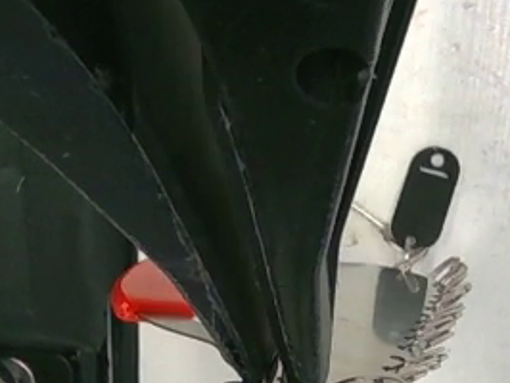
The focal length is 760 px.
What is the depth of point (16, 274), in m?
0.397
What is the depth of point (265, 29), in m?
0.072
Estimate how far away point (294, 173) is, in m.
0.095
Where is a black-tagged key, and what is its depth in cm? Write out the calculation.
Position in the image: (434, 173)
Edges: (401, 191), (448, 206)
Apparent span = √((448 − 401)² + (206 − 191)²) = 49 px
Physical span ≈ 2.2 cm
Depth = focal length × physical span / apparent span = 760 × 2.2 / 49 = 34.1 cm
